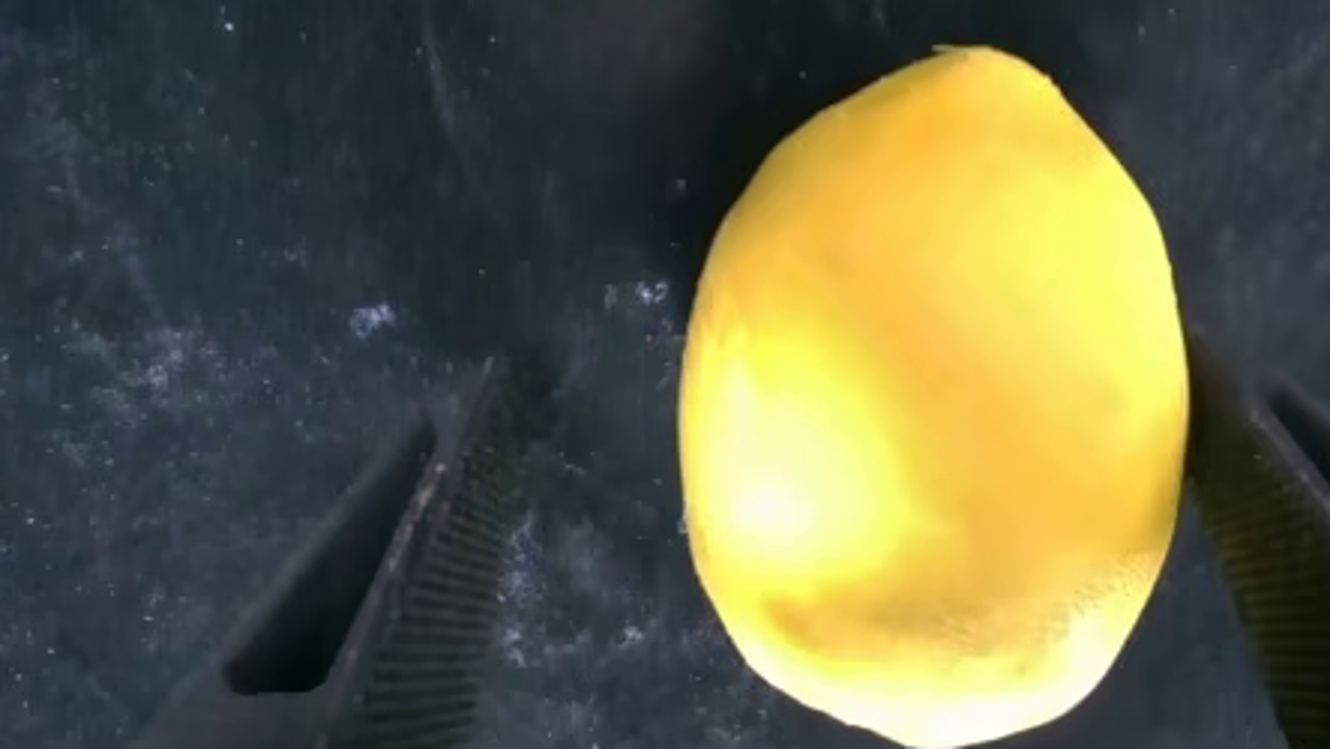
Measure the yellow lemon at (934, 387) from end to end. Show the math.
Real span ≈ 8.4 cm
Opposite edges: (934, 55), (934, 747)
Apparent span = 747 - 55 = 692 px
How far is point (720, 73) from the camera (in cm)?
13.1
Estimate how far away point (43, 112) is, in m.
0.106
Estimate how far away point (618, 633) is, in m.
0.160
